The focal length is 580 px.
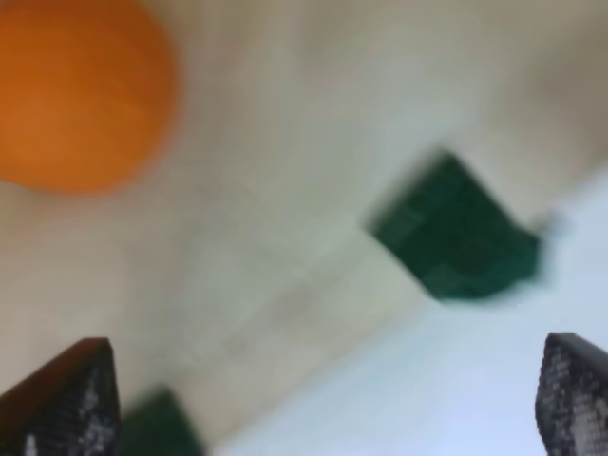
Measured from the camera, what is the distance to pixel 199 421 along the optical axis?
0.268 metres

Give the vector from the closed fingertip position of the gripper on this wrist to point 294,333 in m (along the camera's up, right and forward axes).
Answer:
(-0.017, -0.008, 0.137)

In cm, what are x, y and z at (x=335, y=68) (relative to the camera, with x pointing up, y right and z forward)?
(6.6, 1.2, 24.0)

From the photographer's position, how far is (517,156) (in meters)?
0.237

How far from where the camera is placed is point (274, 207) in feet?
0.822

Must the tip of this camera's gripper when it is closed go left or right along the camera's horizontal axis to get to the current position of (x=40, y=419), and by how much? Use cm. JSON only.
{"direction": "left", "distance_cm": 4.3}

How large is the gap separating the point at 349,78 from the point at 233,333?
122mm

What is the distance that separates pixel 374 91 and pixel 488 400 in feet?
0.462

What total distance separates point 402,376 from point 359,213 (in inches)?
2.93

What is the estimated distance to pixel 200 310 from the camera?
0.853ft

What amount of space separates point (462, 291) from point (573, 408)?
0.469 feet

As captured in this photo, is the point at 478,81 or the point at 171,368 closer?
the point at 478,81

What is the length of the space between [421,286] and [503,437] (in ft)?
0.247

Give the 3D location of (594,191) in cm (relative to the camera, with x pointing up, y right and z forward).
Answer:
(1.5, 11.6, 23.6)

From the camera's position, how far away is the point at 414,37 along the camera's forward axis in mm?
235

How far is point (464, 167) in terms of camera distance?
0.787 feet

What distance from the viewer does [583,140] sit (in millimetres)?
234

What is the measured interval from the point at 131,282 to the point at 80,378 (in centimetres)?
16.3

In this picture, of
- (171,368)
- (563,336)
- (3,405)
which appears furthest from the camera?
(171,368)

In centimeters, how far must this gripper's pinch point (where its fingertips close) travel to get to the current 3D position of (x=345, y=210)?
13.4

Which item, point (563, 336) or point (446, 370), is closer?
point (563, 336)

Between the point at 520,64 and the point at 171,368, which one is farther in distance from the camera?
the point at 171,368

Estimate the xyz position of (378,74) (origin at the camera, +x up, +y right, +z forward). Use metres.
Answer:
(0.063, 0.030, 0.238)

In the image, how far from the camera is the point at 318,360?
258 mm

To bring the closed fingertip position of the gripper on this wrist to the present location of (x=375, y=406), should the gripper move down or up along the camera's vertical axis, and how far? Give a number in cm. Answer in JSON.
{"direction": "down", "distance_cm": 4.9}

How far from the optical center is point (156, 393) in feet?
0.878

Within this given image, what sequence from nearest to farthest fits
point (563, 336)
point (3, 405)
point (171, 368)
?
point (3, 405), point (563, 336), point (171, 368)
